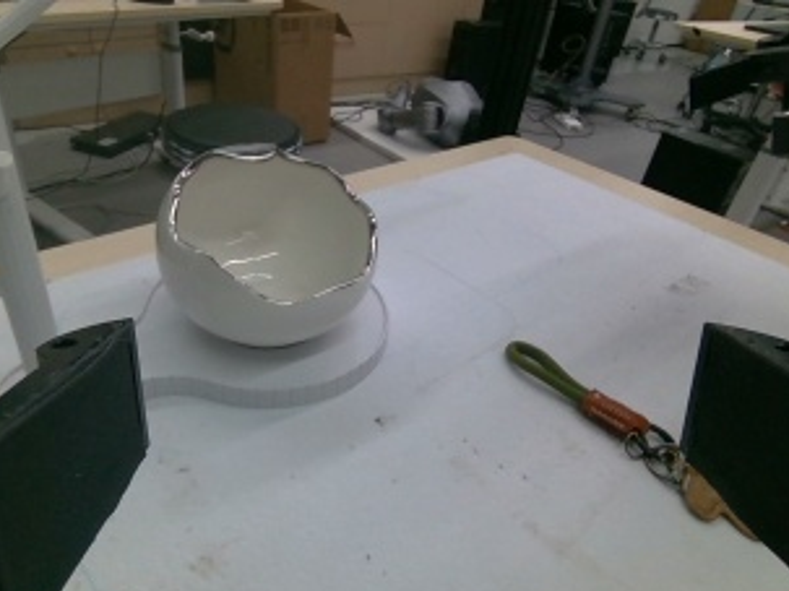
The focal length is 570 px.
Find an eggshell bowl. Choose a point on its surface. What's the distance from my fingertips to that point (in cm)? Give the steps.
Where the fingertips would meet: at (405, 350), depth ≈ 11.4 cm
Eggshell bowl: at (266, 227), depth ≈ 39.8 cm
Forward = object depth - fingertip depth = 39.8 - 11.4 = 28.4 cm
Right of the fingertips ≈ -7.3 cm
Down from the fingertips ≈ -6.7 cm
Distance = √(forward² + right² + down²) = √(28.4² + (-7.3)² + (-6.7)²) = 30.1 cm
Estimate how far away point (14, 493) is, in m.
0.056
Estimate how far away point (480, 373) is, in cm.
38.9
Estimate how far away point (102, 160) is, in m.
2.153
